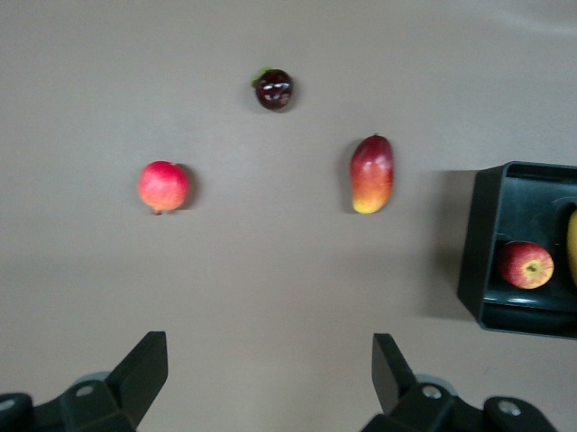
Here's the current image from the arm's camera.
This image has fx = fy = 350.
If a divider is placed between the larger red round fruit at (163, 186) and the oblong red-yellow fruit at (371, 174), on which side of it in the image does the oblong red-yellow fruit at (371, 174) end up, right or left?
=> right
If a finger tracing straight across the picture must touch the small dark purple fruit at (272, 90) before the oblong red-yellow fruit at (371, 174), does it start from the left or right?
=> left
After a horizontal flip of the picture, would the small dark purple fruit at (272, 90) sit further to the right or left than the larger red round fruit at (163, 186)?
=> left
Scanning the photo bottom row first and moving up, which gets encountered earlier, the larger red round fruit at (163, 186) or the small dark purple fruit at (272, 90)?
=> the larger red round fruit
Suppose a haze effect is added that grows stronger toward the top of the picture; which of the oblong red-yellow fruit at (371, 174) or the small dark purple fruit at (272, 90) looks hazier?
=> the small dark purple fruit
